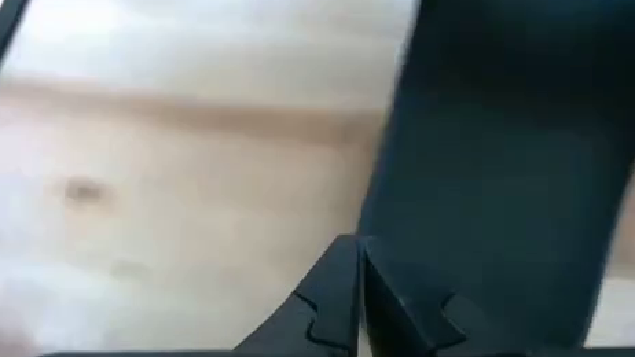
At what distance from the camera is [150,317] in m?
0.174

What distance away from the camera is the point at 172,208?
0.611 ft

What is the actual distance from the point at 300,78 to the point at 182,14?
71 millimetres

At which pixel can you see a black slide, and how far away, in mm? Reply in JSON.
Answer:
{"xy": [535, 139], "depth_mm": 160}

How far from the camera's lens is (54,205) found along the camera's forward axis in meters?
0.194

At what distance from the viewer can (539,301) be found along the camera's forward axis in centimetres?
14.7

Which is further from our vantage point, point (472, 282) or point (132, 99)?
point (132, 99)

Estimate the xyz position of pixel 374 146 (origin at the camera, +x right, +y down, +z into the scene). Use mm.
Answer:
(23, -13, 183)

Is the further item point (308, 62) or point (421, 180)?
point (308, 62)

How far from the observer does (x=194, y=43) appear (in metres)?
0.210

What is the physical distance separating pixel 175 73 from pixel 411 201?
12.3cm

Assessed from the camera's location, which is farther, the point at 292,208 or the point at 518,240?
the point at 292,208

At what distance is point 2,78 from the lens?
219 mm

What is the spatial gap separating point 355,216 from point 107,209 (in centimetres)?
10.5

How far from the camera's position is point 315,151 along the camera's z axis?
0.608 feet

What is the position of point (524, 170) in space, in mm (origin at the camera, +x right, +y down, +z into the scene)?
(74, -3, 158)

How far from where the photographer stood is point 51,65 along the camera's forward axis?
21.8cm

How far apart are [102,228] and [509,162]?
0.538 ft
